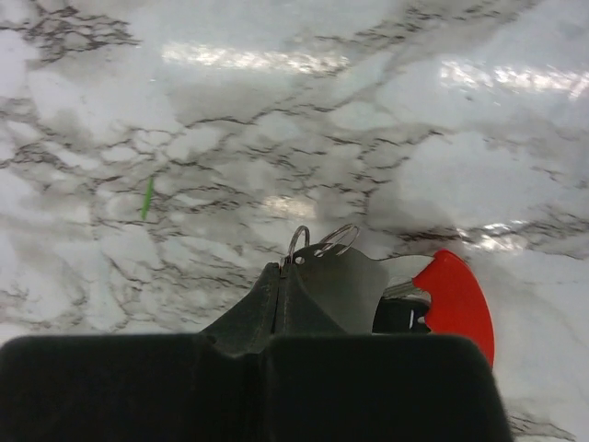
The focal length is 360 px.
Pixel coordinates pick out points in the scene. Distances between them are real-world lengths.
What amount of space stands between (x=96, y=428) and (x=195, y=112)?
0.570 feet

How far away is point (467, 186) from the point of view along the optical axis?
162 millimetres

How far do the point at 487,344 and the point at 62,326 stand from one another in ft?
0.95

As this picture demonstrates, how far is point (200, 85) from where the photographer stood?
0.581 feet

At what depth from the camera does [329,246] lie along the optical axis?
0.557 feet

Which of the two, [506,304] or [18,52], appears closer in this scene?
[506,304]

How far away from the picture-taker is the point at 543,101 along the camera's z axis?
14.3 cm

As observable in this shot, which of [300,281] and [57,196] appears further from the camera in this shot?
[57,196]

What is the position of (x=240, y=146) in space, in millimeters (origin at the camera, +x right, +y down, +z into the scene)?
(-28, -38, 183)

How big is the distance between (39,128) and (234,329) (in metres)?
0.21

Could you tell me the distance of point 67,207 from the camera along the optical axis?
22.7 centimetres

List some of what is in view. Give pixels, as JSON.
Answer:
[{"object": "keyring", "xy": [332, 244]}]

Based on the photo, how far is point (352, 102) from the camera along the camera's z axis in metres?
0.16

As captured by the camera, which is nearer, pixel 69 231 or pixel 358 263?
pixel 358 263

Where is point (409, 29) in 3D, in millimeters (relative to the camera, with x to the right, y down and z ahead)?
(46, -79, 146)

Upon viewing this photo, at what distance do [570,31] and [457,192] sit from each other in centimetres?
7.1

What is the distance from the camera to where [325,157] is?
0.17 m

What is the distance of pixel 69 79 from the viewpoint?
19.4 cm
